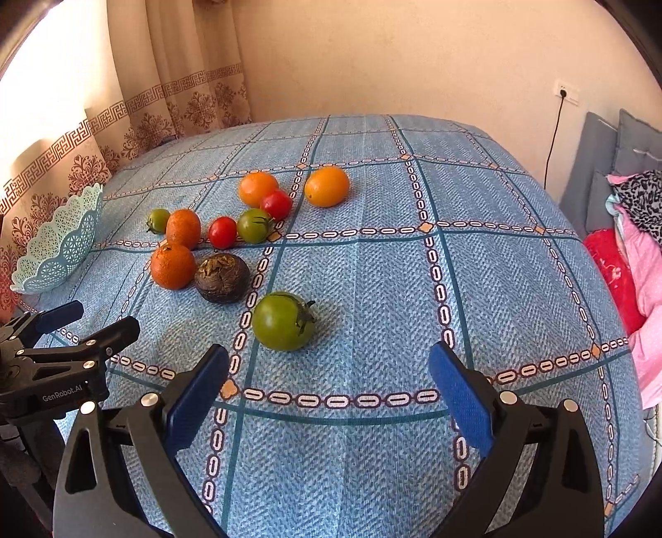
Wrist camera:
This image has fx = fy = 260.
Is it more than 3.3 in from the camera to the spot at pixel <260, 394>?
yes
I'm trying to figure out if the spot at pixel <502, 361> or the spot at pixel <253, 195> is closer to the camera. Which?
the spot at pixel <502, 361>
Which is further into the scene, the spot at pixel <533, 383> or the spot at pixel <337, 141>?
the spot at pixel <337, 141>
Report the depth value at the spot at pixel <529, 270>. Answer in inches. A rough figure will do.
approximately 6 in
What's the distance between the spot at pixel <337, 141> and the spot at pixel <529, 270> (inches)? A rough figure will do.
approximately 12 in
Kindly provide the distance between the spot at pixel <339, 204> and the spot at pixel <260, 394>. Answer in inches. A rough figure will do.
approximately 7 in
